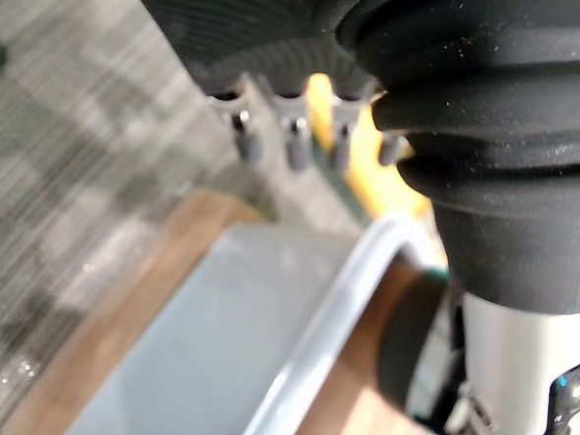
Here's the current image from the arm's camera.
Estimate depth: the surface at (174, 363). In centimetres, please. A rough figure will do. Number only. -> 32
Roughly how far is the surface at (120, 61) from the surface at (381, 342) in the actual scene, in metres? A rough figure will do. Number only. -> 0.55
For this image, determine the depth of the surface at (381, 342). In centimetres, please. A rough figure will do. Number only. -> 22
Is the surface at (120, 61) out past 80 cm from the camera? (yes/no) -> No
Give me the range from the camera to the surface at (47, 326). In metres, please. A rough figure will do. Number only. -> 0.49
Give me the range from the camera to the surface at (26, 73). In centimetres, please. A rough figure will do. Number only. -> 43
